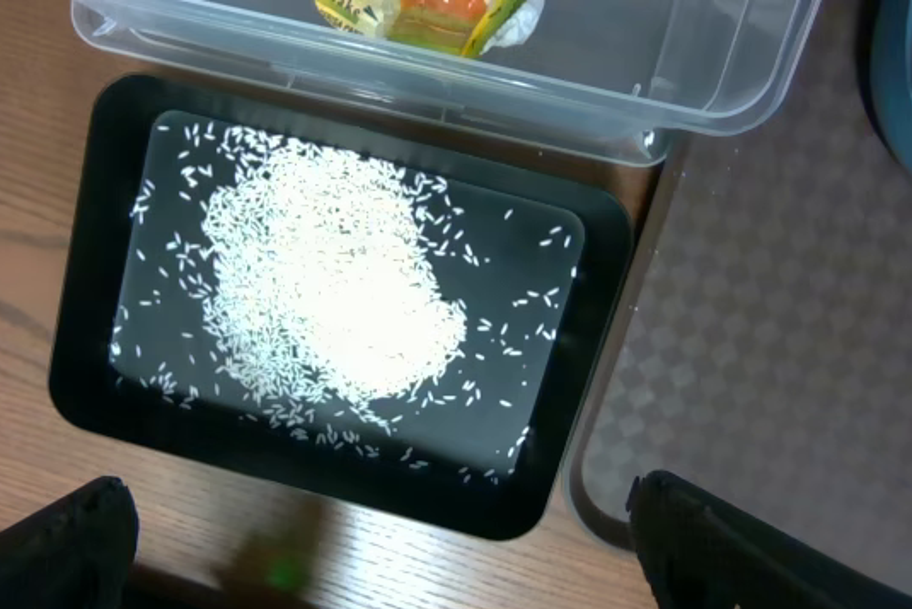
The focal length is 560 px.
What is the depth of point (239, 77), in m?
0.299
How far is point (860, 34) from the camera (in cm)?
28.0
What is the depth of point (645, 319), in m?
0.305
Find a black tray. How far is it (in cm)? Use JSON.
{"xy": [488, 505], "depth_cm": 31.5}
